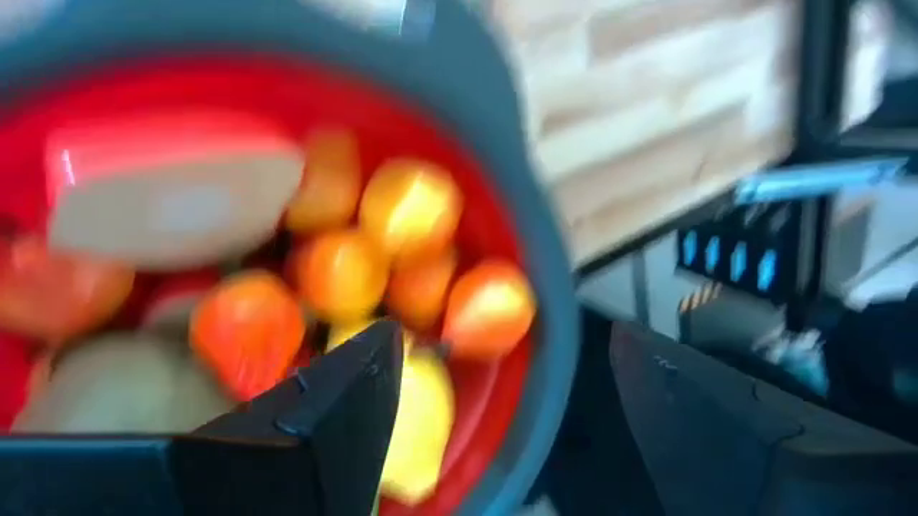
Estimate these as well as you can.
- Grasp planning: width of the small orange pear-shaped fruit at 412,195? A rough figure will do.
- About 3 cm.
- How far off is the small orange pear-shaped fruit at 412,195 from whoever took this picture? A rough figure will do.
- About 14 cm.
